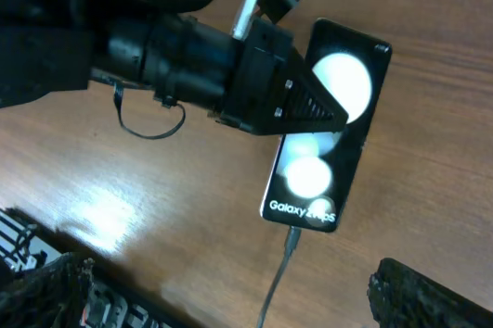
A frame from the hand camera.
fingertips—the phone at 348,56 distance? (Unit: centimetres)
Approximately 22 cm
